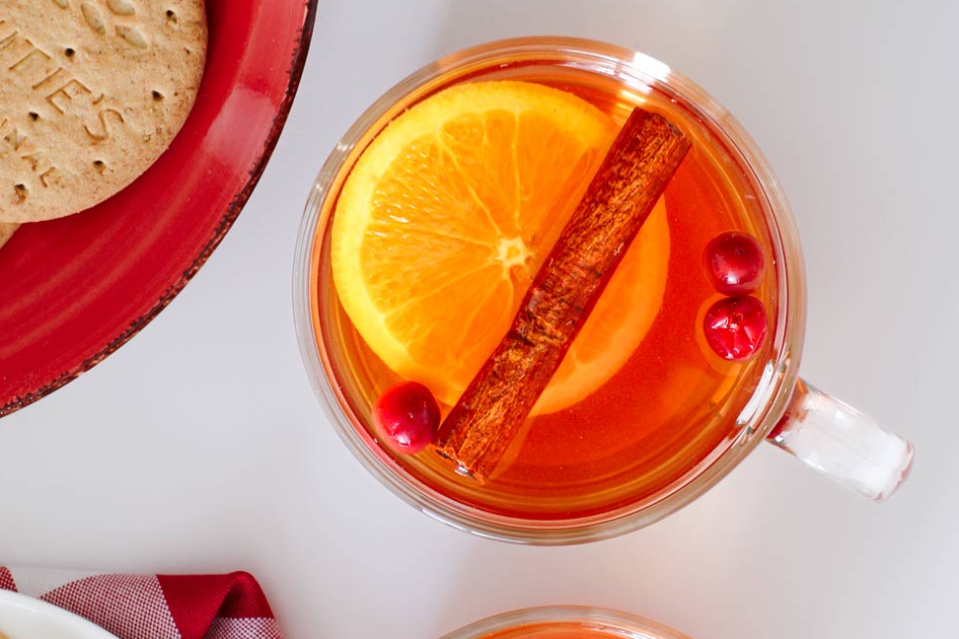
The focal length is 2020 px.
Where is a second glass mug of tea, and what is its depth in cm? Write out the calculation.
Position in the image: (636, 352)
Endpoints: (323, 171), (903, 474)
Size in pixels = sqrt((903 - 323)**2 + (474 - 171)**2) = 654 px
Real size ~ 12.3 cm
Distance = focal length * real size / size in pixels = 2020 * 12.3 / 654 = 38.0 cm
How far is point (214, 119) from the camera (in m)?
0.374
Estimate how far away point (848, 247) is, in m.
0.398
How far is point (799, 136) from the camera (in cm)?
39.8
